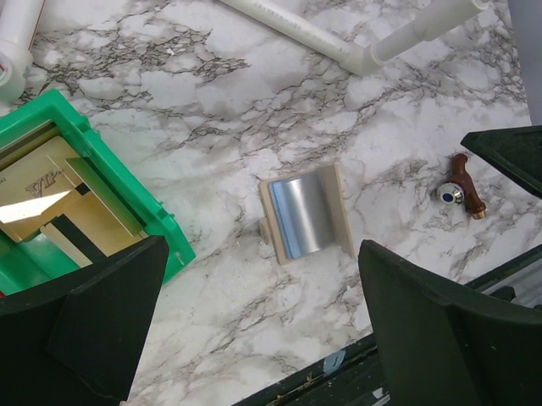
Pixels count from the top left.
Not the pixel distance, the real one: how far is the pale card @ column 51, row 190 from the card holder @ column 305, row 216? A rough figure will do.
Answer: Roughly 10 inches
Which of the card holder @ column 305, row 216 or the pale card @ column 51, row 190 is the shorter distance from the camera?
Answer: The pale card
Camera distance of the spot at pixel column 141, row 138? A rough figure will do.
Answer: Roughly 14 inches
